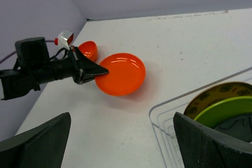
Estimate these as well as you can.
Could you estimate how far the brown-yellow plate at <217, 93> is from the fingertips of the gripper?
Something like 25.5 cm.

